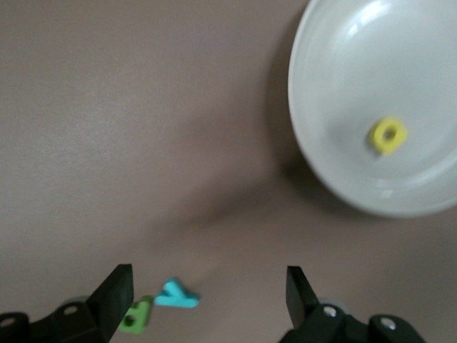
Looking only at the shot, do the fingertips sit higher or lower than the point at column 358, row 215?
lower
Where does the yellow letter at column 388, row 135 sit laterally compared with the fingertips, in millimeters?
138 to the right
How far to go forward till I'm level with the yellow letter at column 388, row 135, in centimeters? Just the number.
6.5
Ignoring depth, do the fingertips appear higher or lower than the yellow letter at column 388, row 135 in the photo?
lower
